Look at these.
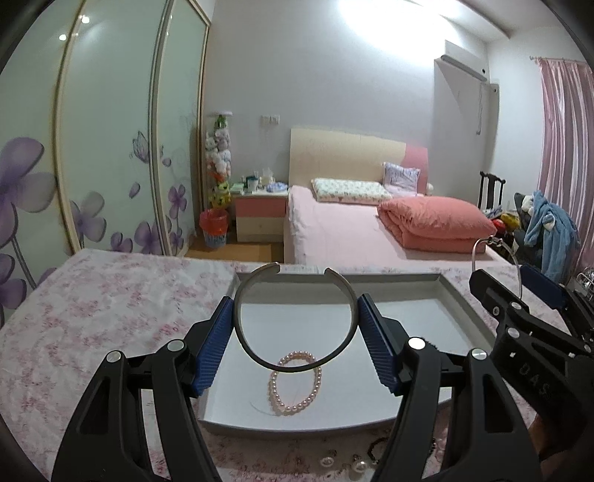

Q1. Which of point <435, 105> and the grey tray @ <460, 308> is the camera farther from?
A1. Point <435, 105> is the more distant one.

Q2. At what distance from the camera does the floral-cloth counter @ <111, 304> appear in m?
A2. Close to 0.25 meters.

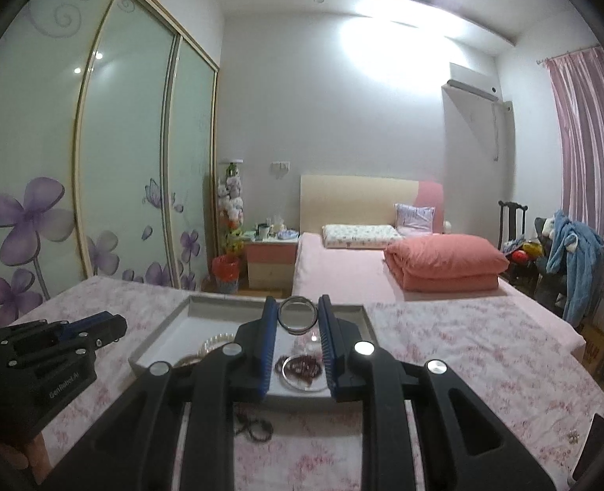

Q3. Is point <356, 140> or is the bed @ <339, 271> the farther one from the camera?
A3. Point <356, 140> is the farther one.

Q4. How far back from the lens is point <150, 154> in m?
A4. About 1.27 meters.

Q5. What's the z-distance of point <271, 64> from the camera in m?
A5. Around 1.99 meters.

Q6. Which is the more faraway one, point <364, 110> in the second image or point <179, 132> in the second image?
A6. point <364, 110> in the second image

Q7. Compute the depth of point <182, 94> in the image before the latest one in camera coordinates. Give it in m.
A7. It's roughly 1.39 meters from the lens.

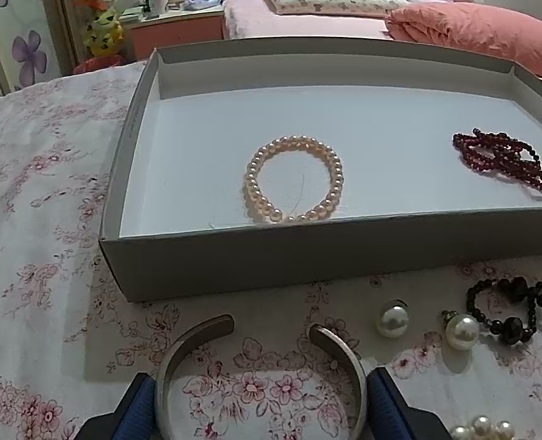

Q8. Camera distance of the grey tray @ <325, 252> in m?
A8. Maybe 0.14 meters.

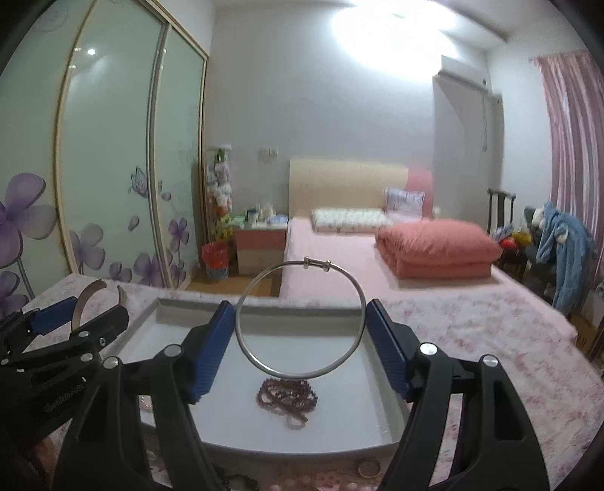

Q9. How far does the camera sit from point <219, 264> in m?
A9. Depth: 1.95 meters.

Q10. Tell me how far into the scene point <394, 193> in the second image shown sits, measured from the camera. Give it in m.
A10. 2.20 meters or so.

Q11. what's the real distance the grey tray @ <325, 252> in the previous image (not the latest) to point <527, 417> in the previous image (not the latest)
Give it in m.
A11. Straight line: 0.10 meters.

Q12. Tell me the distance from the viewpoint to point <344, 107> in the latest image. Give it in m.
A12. Roughly 1.94 meters.

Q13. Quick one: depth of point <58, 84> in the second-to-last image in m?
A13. 0.33 meters.

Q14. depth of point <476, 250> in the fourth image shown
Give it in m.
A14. The camera is 1.01 meters from point <476, 250> in the fourth image shown.

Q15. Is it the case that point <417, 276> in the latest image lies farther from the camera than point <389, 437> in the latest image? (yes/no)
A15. yes

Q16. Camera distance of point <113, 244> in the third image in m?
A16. That's 0.12 meters.

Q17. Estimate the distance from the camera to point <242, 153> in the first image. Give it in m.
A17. Its depth is about 2.05 meters.

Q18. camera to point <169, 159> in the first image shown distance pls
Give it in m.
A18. About 1.41 meters from the camera.

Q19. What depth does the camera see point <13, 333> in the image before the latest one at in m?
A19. Looks like 0.13 meters.

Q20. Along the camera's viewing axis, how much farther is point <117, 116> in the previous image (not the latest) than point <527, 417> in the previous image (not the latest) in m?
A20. Point <117, 116> in the previous image (not the latest) sits 0.15 meters further back.

